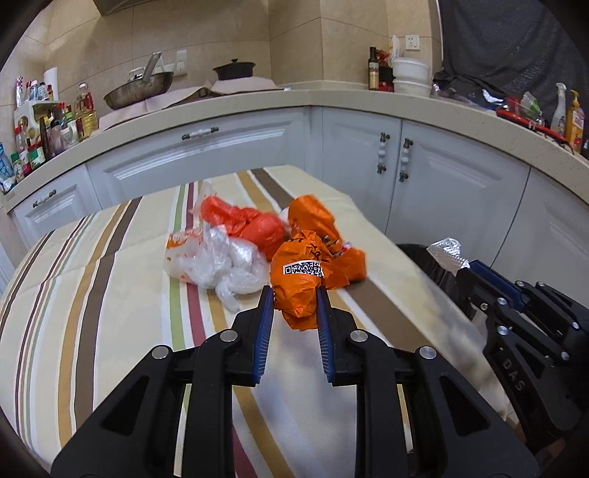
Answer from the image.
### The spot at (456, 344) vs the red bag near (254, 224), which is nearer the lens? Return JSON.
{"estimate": "spot at (456, 344)"}

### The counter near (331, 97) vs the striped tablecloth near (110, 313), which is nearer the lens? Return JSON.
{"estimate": "striped tablecloth"}

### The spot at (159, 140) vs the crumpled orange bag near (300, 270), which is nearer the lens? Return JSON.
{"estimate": "crumpled orange bag near (300, 270)"}

